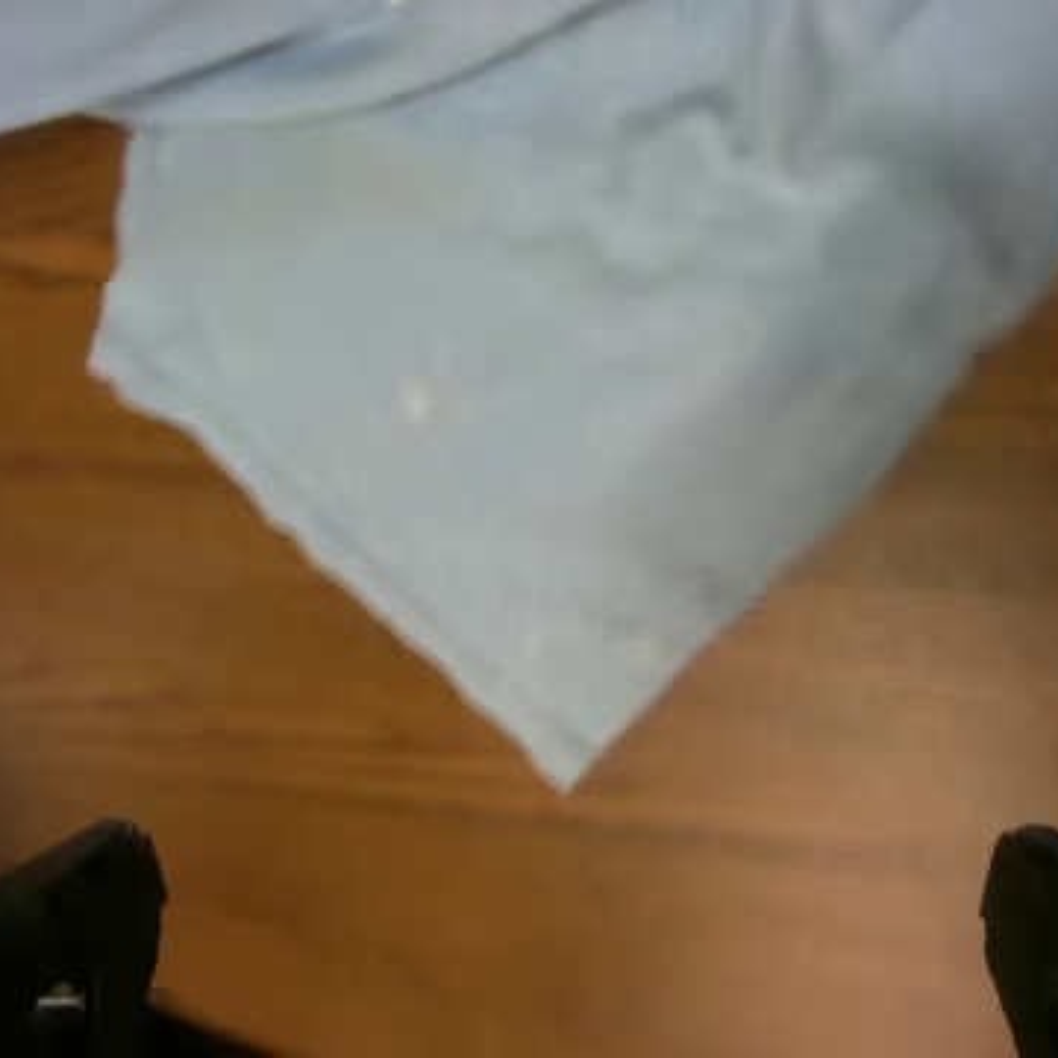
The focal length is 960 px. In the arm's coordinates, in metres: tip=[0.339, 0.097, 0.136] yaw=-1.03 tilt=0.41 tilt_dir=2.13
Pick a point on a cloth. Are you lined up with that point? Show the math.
Cloth: at (556, 318)
Going straight down, the gripper lands at: (829, 439)
Offset right in the picture: about -0.067 m
Offset up in the picture: about 0.020 m
Picture right, in the arm's axes = (cos(yaw), sin(yaw)) = (cos(-1.03), sin(-1.03)) = (0.515, -0.857)
Picture up, in the arm's axes = (-sin(yaw), cos(yaw)) = (0.857, 0.515)
Move = offset right * picture right + offset up * picture up = -0.067 * (0.515, -0.857) + 0.020 * (0.857, 0.515) = (-0.017, 0.068) m
Target = tip + move = (0.339, 0.097) + (-0.017, 0.068) = (0.322, 0.165) m
Length of the move = sqrt((-0.017)^2 + 0.068^2) = 0.070 m
Lined up (within 0.02 m)? 0.070 >= 0.02, so no
